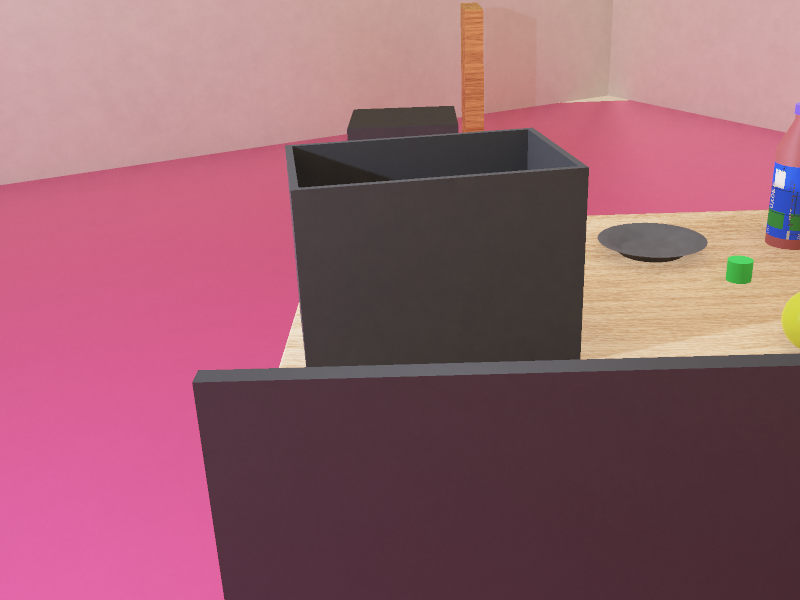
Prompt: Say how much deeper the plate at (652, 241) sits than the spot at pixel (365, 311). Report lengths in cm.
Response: It's 40.3 cm farther away.

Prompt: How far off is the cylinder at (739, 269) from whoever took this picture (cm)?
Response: Roughly 115.2 cm from the viewpoint.

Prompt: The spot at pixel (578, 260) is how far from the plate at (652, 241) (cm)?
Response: My estimate is 43.5 cm.

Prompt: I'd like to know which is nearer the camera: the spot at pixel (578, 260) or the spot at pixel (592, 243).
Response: Looks like the spot at pixel (578, 260).

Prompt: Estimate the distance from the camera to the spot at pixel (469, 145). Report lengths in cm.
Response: 105.7 cm from the camera.

